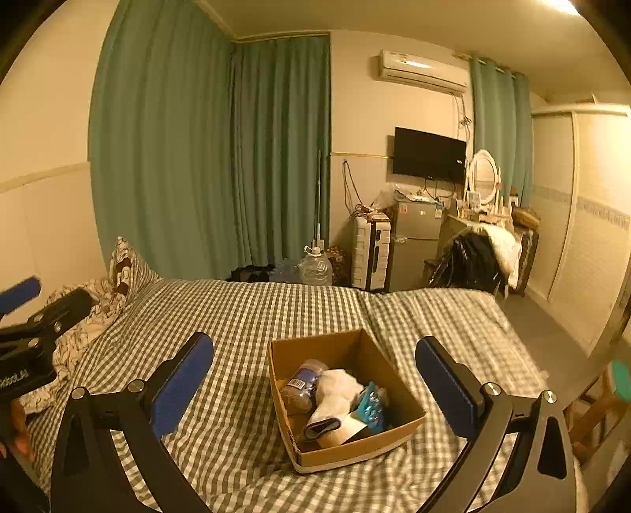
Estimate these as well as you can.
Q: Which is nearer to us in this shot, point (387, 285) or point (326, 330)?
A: point (326, 330)
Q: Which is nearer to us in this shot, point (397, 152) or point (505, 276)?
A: point (505, 276)
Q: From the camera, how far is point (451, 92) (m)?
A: 1.84 m
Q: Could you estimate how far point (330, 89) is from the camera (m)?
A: 1.97 m
